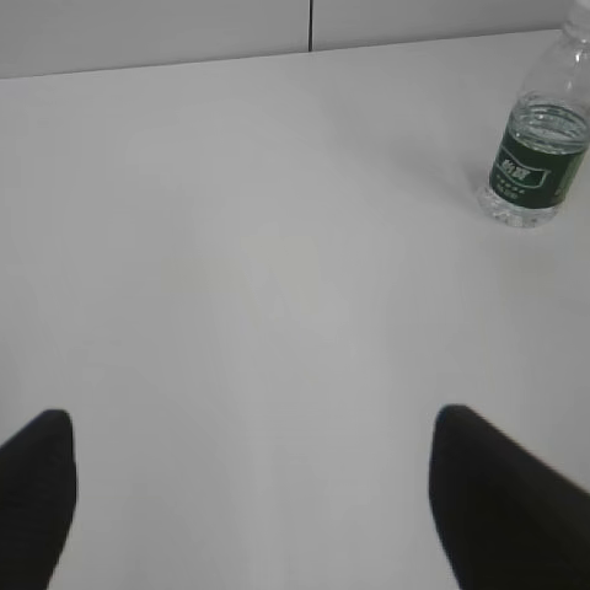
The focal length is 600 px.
shift to point the jaws at the bottle near <552, 123>: 8.5in to the right, then 0.8in up
end effector to the bottle near <552, 123> axial: 13.6in
